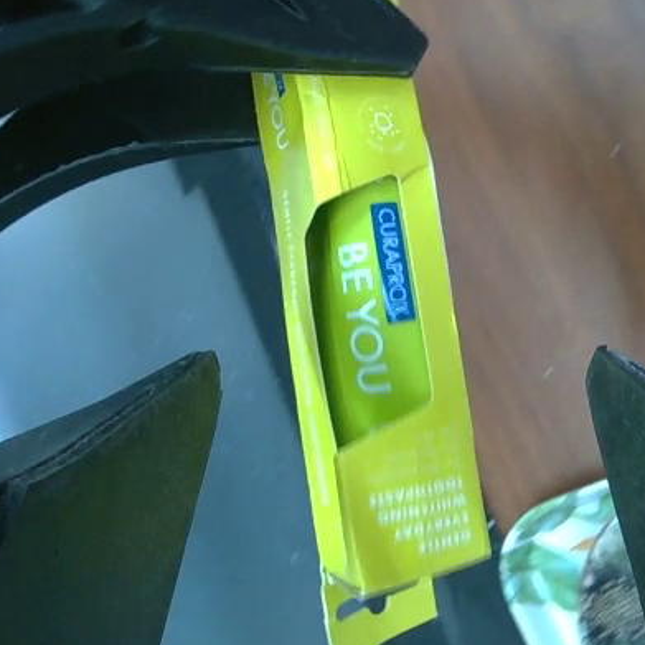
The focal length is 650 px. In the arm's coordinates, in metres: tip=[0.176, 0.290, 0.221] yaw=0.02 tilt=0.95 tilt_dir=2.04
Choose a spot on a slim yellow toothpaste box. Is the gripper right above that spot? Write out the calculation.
Slim yellow toothpaste box: at (371, 330)
Going straight down, the gripper lands at: (452, 343)
Offset right in the image ≈ -0.020 m
Offset up in the image ≈ 0.003 m
Image right, in the arm's axes = (cos(yaw), sin(yaw)) = (cos(0.02), sin(0.02)) = (1.000, 0.020)
Image up, in the arm's axes = (-sin(yaw), cos(yaw)) = (-0.020, 1.000)
Move = offset right × image right + offset up × image up = -0.020 × (1.000, 0.020) + 0.003 × (-0.020, 1.000) = (-0.020, 0.003) m
Target = tip + move = (0.176, 0.290) + (-0.020, 0.003) = (0.156, 0.293) m
Length of the move = √((-0.020)² + 0.003²) = 0.02022 m
Lined up (within 0.02 m)? 0.02022 ≥ 0.02, so no
